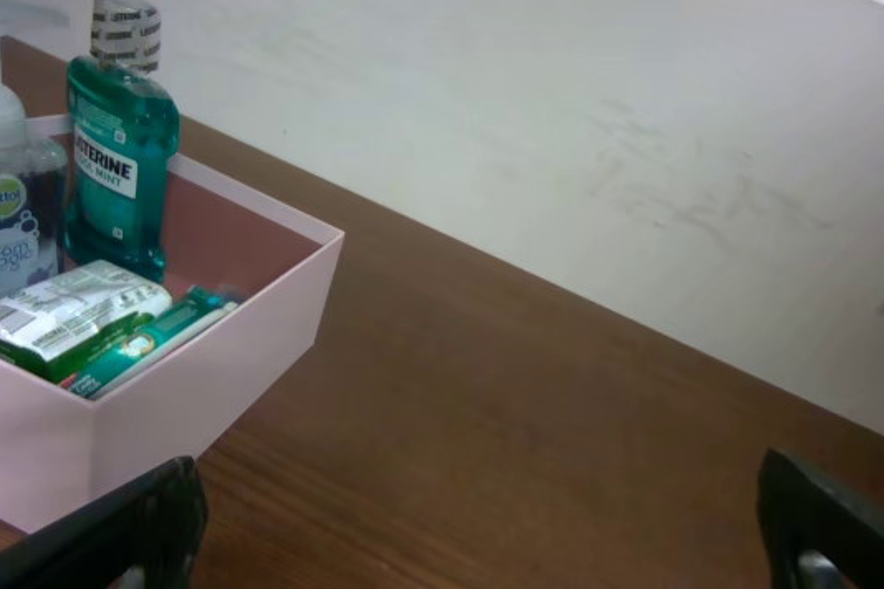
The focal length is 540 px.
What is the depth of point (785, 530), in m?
0.086
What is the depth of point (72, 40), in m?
0.653
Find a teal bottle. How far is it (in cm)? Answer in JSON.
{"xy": [123, 108], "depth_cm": 29.5}
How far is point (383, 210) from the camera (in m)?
0.631
